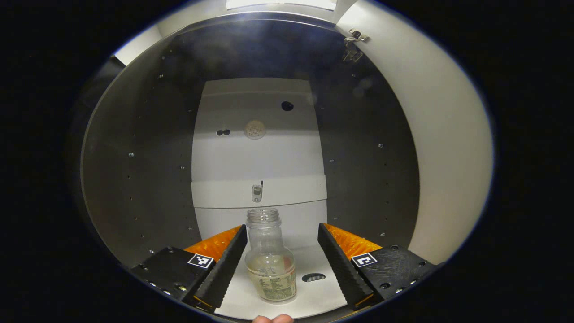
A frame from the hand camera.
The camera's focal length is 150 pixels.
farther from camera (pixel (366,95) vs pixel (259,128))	Pixel (259,128).
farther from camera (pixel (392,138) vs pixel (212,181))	Pixel (212,181).
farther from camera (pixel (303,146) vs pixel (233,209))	Pixel (303,146).
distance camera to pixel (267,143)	0.35 m.
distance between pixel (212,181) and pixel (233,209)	0.09 m.
